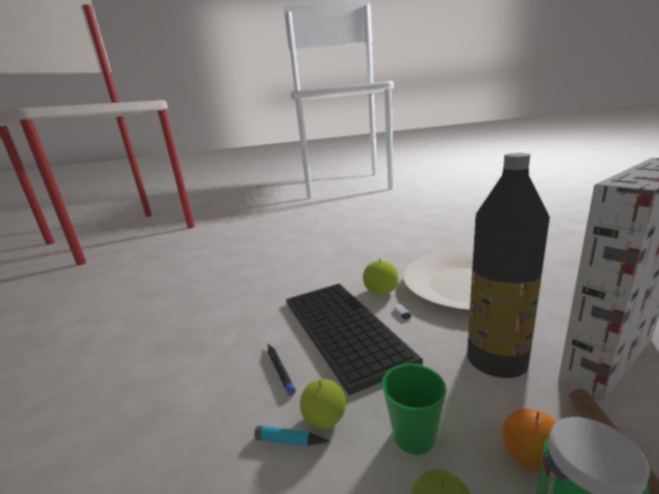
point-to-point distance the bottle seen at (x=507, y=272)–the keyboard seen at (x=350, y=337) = 11 in
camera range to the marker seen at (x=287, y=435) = 17 in
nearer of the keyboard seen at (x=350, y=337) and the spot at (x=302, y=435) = the spot at (x=302, y=435)
